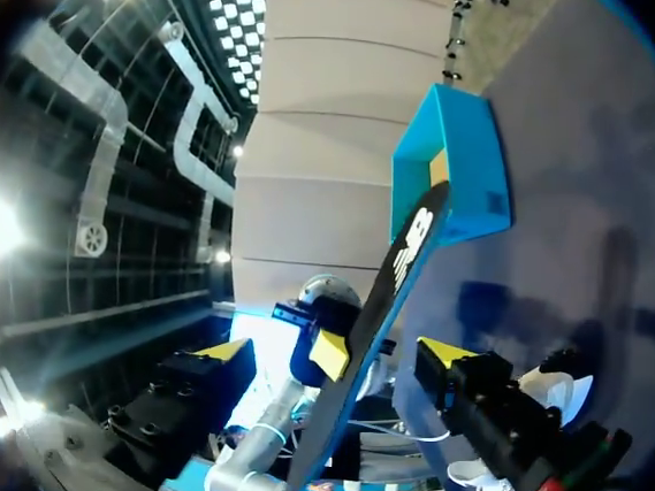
In this image, the point at (221, 227) is behind the point at (372, 50) by roughly 4.76 m.
Seen from the camera, the insole seen at (395, 298) lies at a depth of 0.12 m.
The offset in depth of the point at (152, 266) relative to the point at (464, 314) is 3.77 m.
The point at (184, 173) has a depth from the camera of 4.76 m.
For the point at (256, 194) versus the point at (172, 196), the deeper object is the point at (172, 196).
From the point at (372, 50) to the insole seen at (395, 298) it is 2.44 m.
Measured in 3D, the distance from the point at (221, 227) to the point at (464, 314) is 6.85 m.
